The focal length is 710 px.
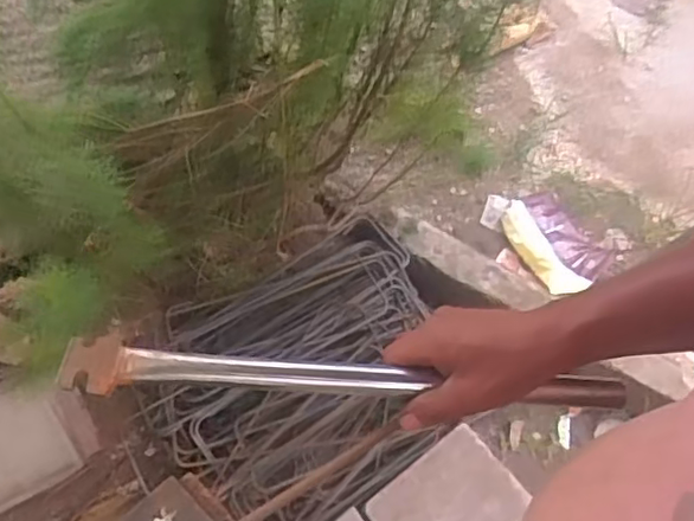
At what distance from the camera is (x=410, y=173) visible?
158.9 centimetres

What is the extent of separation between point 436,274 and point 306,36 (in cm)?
56.5

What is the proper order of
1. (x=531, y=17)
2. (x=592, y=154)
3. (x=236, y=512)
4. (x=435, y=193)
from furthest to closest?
(x=531, y=17)
(x=592, y=154)
(x=435, y=193)
(x=236, y=512)

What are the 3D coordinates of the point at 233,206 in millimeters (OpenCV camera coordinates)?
(-226, -108, 1418)

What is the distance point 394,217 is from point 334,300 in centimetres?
23.7

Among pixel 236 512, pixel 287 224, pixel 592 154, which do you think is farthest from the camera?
pixel 592 154

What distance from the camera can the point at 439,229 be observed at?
155.3cm

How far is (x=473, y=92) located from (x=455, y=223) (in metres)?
0.439

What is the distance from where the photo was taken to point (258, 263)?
1429 millimetres

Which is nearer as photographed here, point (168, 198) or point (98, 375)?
point (98, 375)

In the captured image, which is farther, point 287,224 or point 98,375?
point 287,224

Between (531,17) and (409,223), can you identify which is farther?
(531,17)

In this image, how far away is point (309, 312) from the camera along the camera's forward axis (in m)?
1.416

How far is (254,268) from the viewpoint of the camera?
56.01 inches

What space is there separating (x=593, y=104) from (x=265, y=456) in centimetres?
123.3

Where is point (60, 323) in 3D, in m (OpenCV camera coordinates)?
(-0.370, 0.082, 0.915)

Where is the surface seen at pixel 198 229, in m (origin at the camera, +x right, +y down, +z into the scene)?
(-0.291, -0.061, 1.388)

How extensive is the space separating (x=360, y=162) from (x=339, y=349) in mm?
426

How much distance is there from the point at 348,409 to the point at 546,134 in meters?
0.900

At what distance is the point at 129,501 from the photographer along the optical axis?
1300mm

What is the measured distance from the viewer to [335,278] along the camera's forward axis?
1437mm

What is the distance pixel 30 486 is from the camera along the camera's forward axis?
1252mm

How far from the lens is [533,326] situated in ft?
1.557
